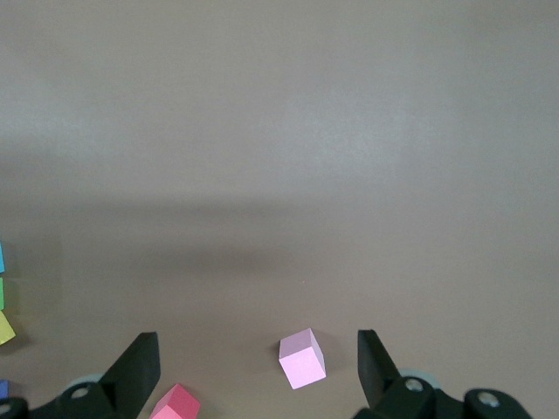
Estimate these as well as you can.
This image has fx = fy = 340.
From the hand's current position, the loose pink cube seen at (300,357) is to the right.
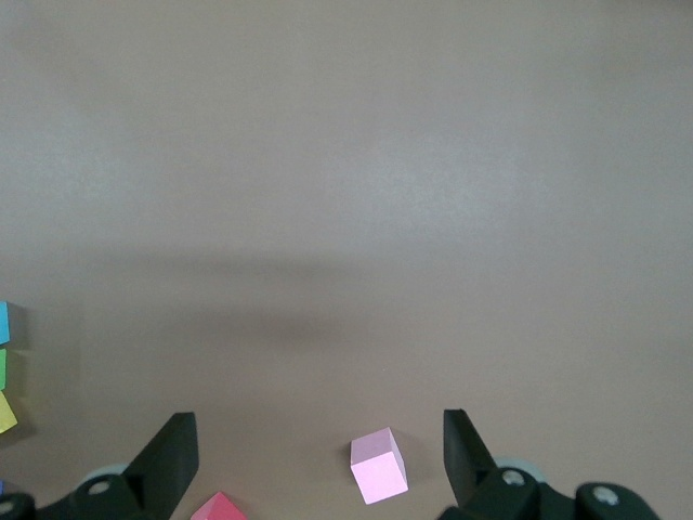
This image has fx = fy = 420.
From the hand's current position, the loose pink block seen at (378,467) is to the right.
